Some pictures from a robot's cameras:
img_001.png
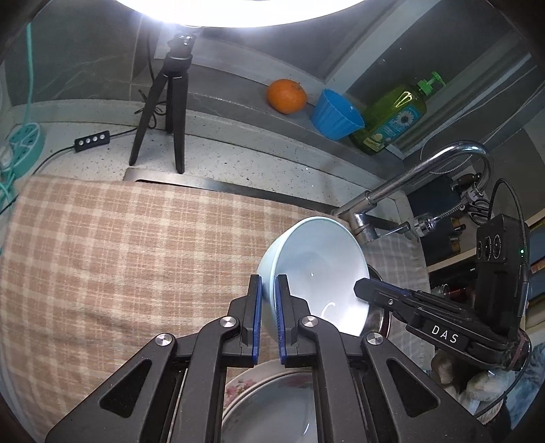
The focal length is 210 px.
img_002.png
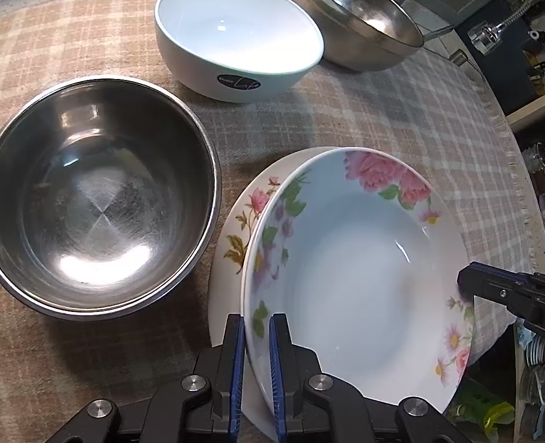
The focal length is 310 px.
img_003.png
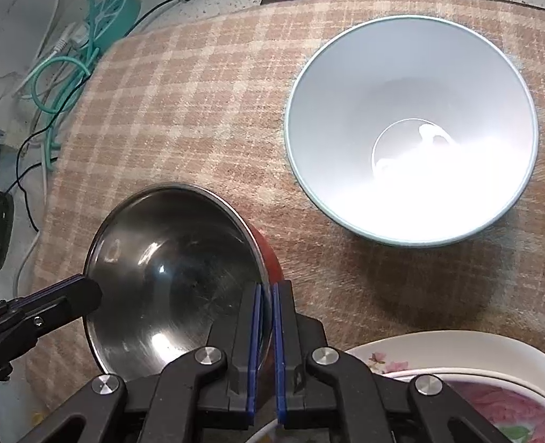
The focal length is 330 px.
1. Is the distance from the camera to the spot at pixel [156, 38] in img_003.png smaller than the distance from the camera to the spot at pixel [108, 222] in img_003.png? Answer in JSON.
{"estimate": false}
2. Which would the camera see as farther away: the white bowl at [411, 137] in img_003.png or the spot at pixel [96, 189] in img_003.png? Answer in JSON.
{"estimate": "spot at pixel [96, 189] in img_003.png"}
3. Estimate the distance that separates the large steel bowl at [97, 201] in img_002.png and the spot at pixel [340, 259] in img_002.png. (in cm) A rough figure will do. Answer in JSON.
{"estimate_cm": 14}
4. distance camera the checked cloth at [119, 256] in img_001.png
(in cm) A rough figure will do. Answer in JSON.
{"estimate_cm": 19}
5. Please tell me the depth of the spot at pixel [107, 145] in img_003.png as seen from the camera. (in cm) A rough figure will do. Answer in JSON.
{"estimate_cm": 28}
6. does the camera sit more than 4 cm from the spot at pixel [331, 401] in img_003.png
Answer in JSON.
{"estimate": true}
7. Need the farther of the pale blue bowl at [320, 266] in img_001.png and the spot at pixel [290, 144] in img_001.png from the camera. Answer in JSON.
{"estimate": "spot at pixel [290, 144] in img_001.png"}
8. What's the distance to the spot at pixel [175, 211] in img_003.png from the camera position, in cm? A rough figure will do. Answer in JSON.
{"estimate_cm": 16}
